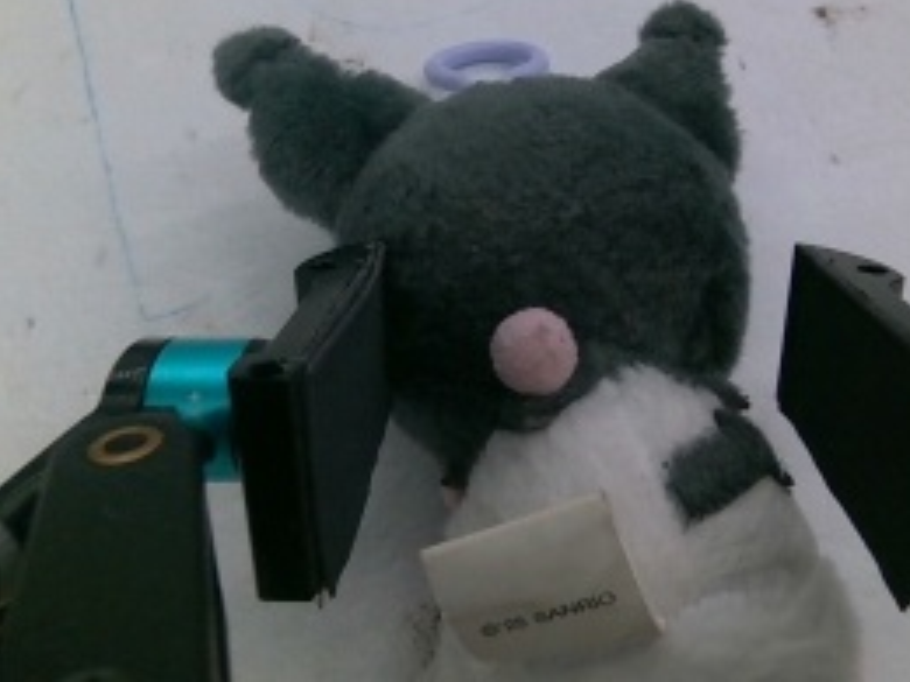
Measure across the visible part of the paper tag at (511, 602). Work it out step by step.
True size ≈ 1.7 cm
Edges: (447, 624), (626, 564)
Apparent size = √((626 - 447)² + (624 - 564)²) = 189 px
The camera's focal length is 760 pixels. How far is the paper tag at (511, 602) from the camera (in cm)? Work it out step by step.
Distance from the camera = focal length × true size / apparent size = 760 × 1.7 / 189 = 6.8 cm
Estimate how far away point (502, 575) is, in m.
0.067
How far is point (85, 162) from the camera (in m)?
0.169
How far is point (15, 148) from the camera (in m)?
0.172
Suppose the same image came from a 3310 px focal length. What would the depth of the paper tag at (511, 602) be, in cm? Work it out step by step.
Distance from the camera = focal length × true size / apparent size = 3310 × 1.7 / 189 = 29.8 cm
